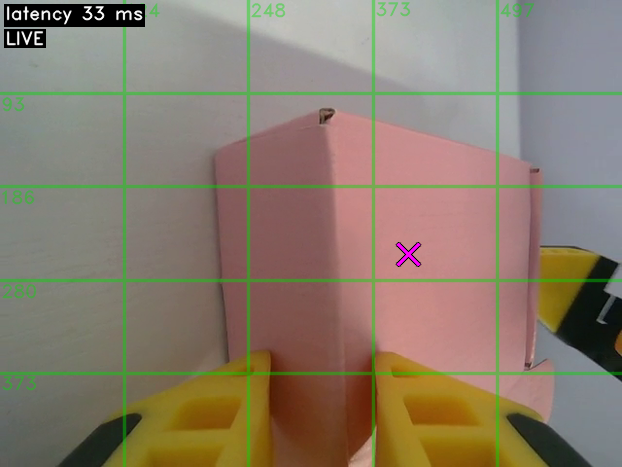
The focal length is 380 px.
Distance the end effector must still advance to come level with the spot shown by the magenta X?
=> 2.3 centimetres
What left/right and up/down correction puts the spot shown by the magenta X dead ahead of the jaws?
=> 2.5 centimetres right, then 2.1 centimetres up
